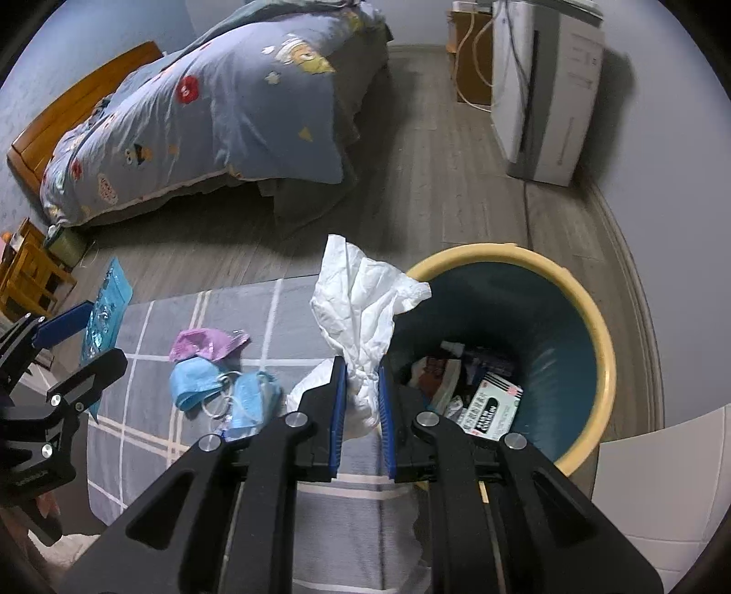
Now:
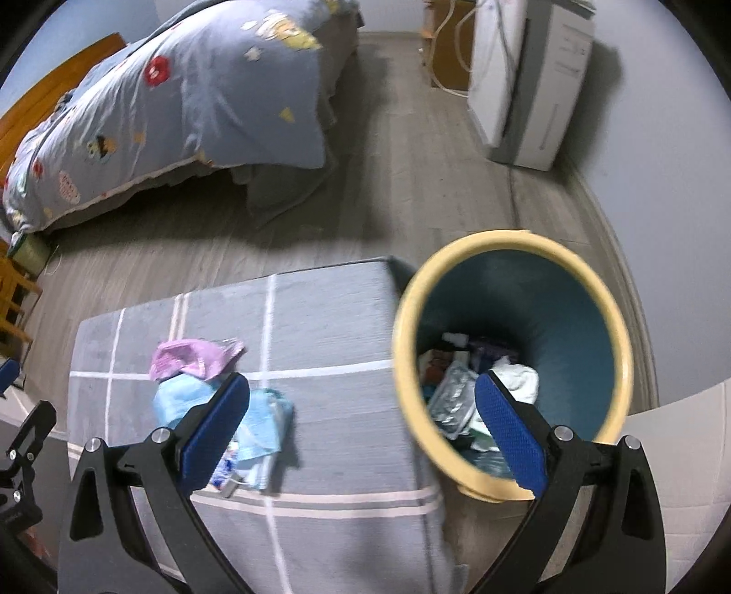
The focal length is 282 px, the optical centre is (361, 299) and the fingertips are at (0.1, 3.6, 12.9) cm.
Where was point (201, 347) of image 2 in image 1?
[213, 334]
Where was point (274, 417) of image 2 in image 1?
[262, 395]
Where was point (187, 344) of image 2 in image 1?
[202, 332]
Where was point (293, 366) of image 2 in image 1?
[288, 356]
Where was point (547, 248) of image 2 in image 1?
[532, 262]
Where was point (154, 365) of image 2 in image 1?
[174, 349]
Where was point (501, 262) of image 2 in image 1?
[490, 274]
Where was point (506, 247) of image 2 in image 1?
[492, 259]
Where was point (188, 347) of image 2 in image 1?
[203, 334]
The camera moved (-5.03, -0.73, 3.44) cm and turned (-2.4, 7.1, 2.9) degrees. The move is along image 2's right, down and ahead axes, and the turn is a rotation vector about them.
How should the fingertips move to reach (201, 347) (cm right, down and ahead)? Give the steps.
Same point in image 1: (213, 334)
Lens distortion: large, but it mostly cancels out here
Corrected for the turn = (213, 334) rotated by (2.4, -7.1, -2.9) degrees = (168, 333)
Disparity in x = 168 - 201 = -33 px
Pixels from centre = 168 - 361 = -193 px
Depth = (focal length * move right - pixels from centre * move ahead) / disparity = (282 * (-5.03) - (-193) * 3.44) / (-33) = (-1418.46 - (-663.92)) / (-33) = -754.54 / (-33) = 22.9 cm
Right of the camera ~ -14.9 cm
Down from the camera ~ 4.5 cm
Offset = (right, down, depth) - fingertips = (-14.9, 4.5, 22.9) - (0.1, 3.6, 12.9) = (-15.0, 0.9, 10.0) cm
Between the fingers? no
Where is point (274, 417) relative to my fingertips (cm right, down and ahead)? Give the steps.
Same point in image 1: (262, 395)
Lens distortion: large, but it mostly cancels out here
Corrected for the turn = (262, 395) rotated by (2.4, -7.1, -2.9) degrees = (228, 393)
Disparity in x = 228 - 274 = -46 px
Pixels from centre = 228 - 361 = -133 px
Depth = (focal length * move right - pixels from centre * move ahead) / disparity = (282 * (-5.03) - (-133) * 3.44) / (-46) = (-1418.46 - (-457.52)) / (-46) = -960.94 / (-46) = 20.9 cm
Right of the camera ~ -7.2 cm
Down from the camera ~ 9.7 cm
Offset = (right, down, depth) - fingertips = (-7.2, 9.7, 20.9) - (0.1, 3.6, 12.9) = (-7.3, 6.1, 8.0) cm
Between the fingers? no
